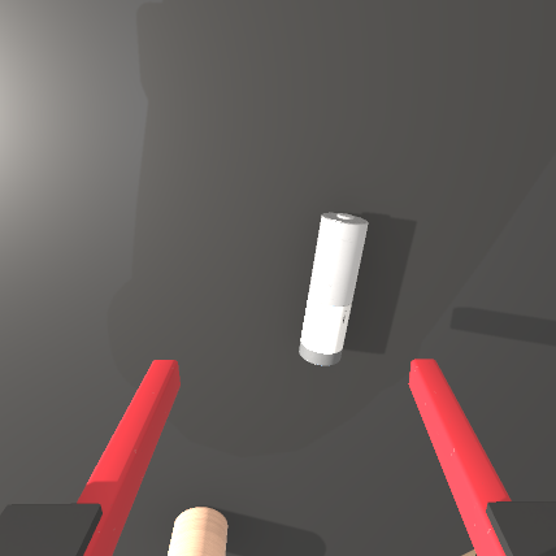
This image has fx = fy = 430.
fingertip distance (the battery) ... 0.064m
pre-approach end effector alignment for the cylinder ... 0.053m left, 0.145m down
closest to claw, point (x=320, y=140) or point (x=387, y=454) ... Point (x=320, y=140)
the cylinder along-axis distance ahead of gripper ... 0.047m
